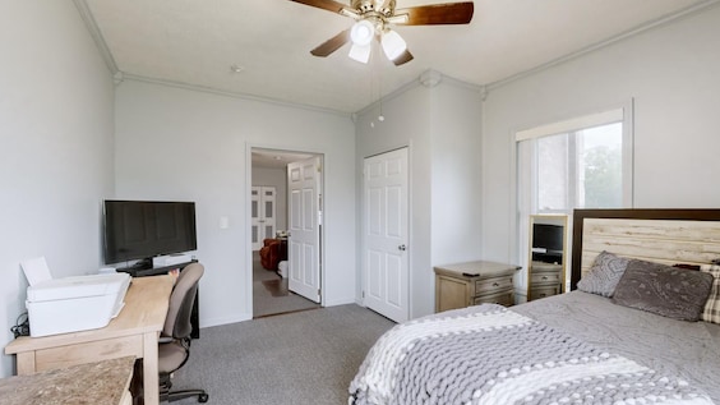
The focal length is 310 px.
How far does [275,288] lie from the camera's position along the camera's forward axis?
516 cm

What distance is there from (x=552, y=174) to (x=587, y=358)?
217 centimetres

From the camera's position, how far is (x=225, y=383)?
2.37 meters

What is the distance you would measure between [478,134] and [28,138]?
3479 millimetres

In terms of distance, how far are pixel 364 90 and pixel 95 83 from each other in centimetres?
241

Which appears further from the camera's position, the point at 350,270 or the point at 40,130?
the point at 350,270

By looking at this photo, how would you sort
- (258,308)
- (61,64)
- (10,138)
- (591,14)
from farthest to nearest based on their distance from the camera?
(258,308)
(591,14)
(61,64)
(10,138)

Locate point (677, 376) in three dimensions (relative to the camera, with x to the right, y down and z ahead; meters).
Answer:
(1.20, 0.66, 1.15)

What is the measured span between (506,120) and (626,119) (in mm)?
1040

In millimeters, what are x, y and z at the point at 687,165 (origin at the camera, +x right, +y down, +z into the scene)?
(2231, -249, 2107)

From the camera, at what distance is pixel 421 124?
3.26 m

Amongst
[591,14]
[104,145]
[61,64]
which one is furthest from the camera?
[104,145]

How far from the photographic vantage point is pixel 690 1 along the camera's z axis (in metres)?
2.03

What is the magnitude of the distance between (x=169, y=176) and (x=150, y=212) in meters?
0.59

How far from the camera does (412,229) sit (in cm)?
337

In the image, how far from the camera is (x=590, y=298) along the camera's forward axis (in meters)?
2.09

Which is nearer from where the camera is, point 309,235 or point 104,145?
point 104,145

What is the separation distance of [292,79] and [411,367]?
2.97 meters

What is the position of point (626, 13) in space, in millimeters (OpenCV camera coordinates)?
(1833, -1296, 2159)

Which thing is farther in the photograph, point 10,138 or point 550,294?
point 550,294

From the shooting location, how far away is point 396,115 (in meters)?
3.62

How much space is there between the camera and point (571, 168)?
2.81 m

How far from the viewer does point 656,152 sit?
224cm
